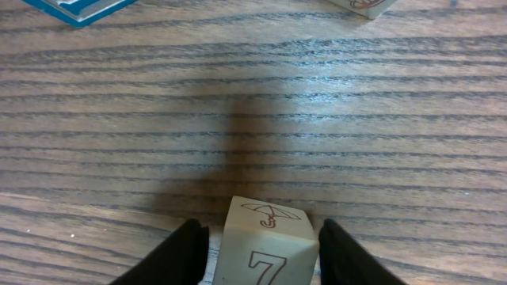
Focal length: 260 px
Give me the in-plane correction for aiming the gripper at the blue-faced cube located at (78,12). Use inches. Reply in plain English. Answer: 2.5 in to the left and 2.9 in up, roughly.
How far to go forward till I'm level with the blue-faced cube located at (78,12) in inches? Reply in plain English. Answer: Looks like 1.3 in.
